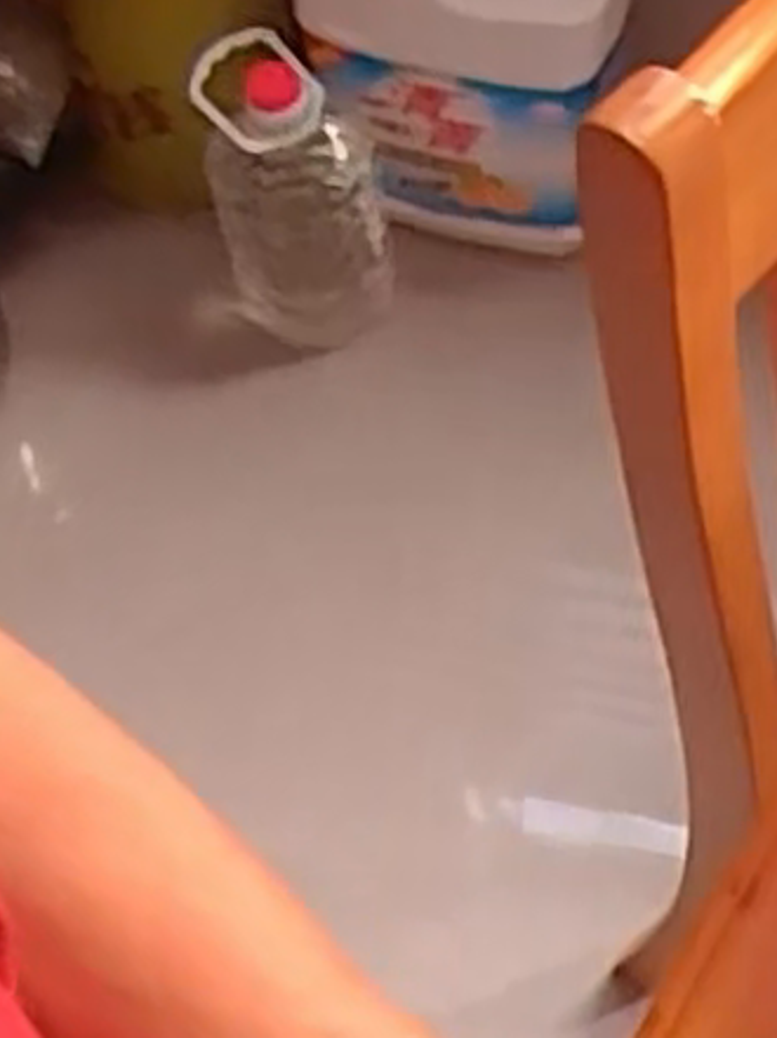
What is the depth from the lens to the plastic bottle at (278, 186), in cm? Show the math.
Opposite edges: (253, 25), (339, 347)
Actual size across the view ≈ 27.6 cm
Size in pixels = √((339 - 253)² + (347 - 25)²) = 333 px
Focal length ≈ 1760 px
Depth = focal length · actual size / size in pixels = 1760 · 27.6 / 333 = 145.9 cm
